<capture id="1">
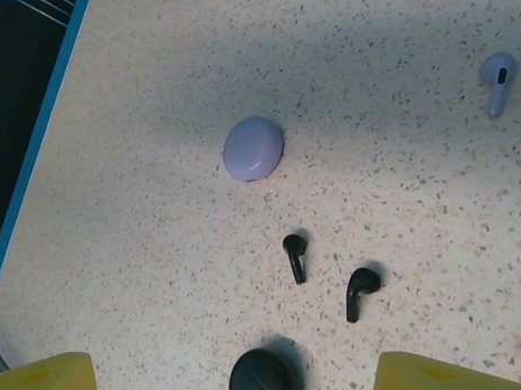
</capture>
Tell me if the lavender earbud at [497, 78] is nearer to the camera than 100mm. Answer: No.
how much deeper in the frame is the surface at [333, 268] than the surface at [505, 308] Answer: Just about 62mm.
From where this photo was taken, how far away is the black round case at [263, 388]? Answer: 257mm or so.
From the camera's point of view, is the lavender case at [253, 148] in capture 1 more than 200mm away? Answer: Yes.
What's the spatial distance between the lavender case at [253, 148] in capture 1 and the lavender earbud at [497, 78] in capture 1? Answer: About 154mm.
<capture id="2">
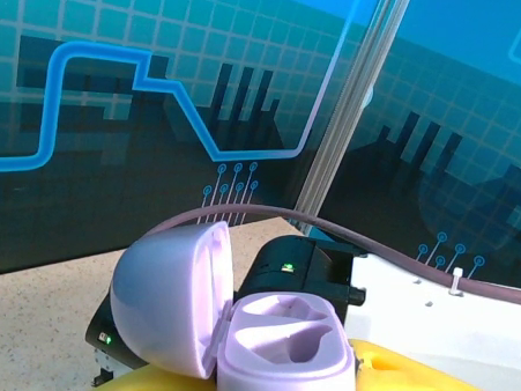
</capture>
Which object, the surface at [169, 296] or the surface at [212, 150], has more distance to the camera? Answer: The surface at [212, 150] is the farther one.
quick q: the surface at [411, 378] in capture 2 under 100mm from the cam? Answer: Yes.
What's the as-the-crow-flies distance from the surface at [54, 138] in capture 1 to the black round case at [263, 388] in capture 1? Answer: The distance is about 493mm.
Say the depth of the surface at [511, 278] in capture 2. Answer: Looks like 710mm.
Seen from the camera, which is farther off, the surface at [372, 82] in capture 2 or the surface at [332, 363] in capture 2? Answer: The surface at [372, 82] in capture 2 is more distant.
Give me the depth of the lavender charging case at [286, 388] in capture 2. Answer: Approximately 61mm.
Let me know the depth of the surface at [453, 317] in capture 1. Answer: The camera is 223mm from the surface at [453, 317] in capture 1.
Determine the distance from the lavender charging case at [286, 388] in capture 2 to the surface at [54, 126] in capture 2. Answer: I get 527mm.
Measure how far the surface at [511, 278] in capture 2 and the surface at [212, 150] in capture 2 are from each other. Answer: ~525mm
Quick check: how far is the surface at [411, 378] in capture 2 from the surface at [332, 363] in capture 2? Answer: My estimate is 18mm.
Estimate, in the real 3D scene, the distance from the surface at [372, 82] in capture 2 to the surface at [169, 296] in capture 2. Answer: They're about 833mm apart.
